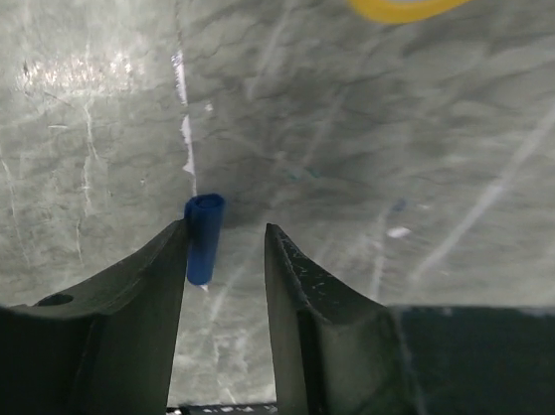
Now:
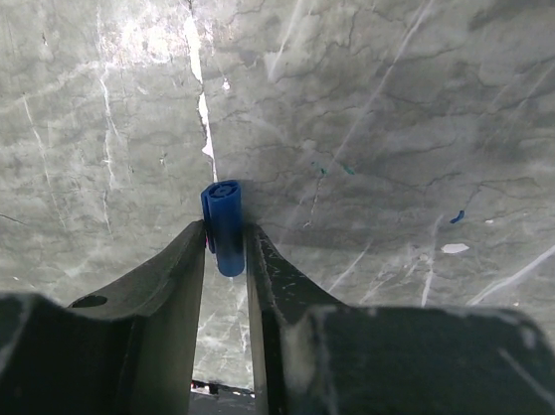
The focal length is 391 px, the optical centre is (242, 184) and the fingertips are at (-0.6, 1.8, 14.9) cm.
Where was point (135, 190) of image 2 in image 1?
[113, 213]
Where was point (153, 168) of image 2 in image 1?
[133, 190]
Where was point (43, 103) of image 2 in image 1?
[17, 134]
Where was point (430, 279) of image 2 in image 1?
[381, 262]
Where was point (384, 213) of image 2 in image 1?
[342, 209]
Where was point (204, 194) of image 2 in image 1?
[189, 205]
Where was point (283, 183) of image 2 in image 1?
[258, 191]
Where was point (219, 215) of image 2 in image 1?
[204, 226]
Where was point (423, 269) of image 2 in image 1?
[374, 254]
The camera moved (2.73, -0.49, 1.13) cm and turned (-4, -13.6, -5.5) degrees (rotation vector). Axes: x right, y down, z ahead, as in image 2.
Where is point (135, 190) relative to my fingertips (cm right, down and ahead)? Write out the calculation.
In image 1: (113, 213)
Lens distortion: small
Corrected for the turn = (113, 213) rotated by (4, 13.6, 5.5) degrees = (209, 177)
Shift in x = 209 - 135 = 74 px
Pixels from centre = 209 - 242 = -33 px
Depth = (focal length · move right - pixels from centre · move ahead) / shift = (391 · 2.73 - (-33) · 1.13) / 74 = (1067.43 - (-37.29)) / 74 = 1104.72 / 74 = 14.9 cm
Right of the camera = (x - centre x) · depth / focal length = (135 - 242) · 14.9 / 391 = -4.1 cm
Down from the camera = (y - centre y) · depth / focal length = (190 - 184) · 14.9 / 391 = 0.2 cm
Offset = (right, down, depth) - fingertips = (-4.1, 0.2, 14.9) - (-0.6, 1.8, 14.9) = (-3.5, -1.6, 0.0) cm
Would the fingertips close on that exact spot? maybe
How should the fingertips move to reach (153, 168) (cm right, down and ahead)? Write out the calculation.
In image 1: (133, 190)
Lens distortion: small
Corrected for the turn = (133, 190) rotated by (4, 13.6, 5.5) degrees = (229, 157)
Shift in x = 229 - 153 = 76 px
Pixels from centre = 229 - 242 = -13 px
Depth = (focal length · move right - pixels from centre · move ahead) / shift = (391 · 2.73 - (-13) · 1.13) / 76 = (1067.43 - (-14.69)) / 76 = 1082.12 / 76 = 14.2 cm
Right of the camera = (x - centre x) · depth / focal length = (153 - 242) · 14.2 / 391 = -3.2 cm
Down from the camera = (y - centre y) · depth / focal length = (168 - 184) · 14.2 / 391 = -0.6 cm
Offset = (right, down, depth) - fingertips = (-3.2, -0.6, 14.2) - (-0.6, 1.8, 14.9) = (-2.6, -2.4, -0.7) cm
Would the fingertips close on that exact spot? no
